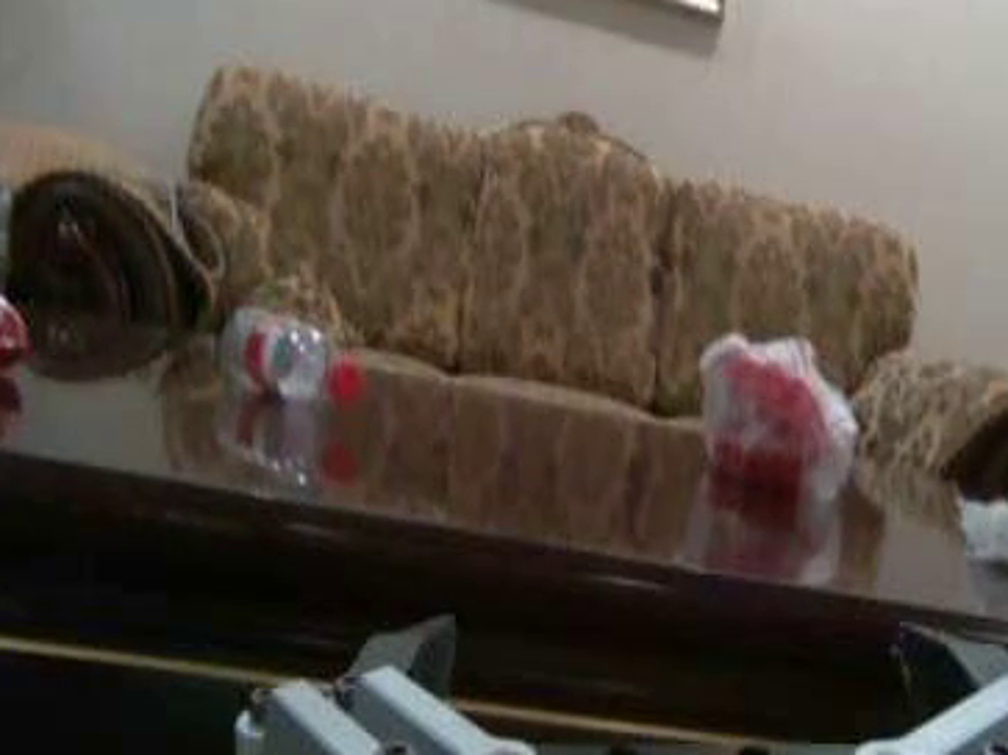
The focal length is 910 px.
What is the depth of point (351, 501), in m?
0.674
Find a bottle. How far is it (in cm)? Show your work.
Location: (273, 353)
Edge pixels: (222, 341), (327, 367)
Size in pixels = √((327 - 222)² + (367 - 341)²) = 108 px
Real size ≈ 11.9 cm
Depth = focal length × real size / size in pixels = 910 × 11.9 / 108 = 100.3 cm
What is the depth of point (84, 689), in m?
0.652
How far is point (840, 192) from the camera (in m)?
2.962
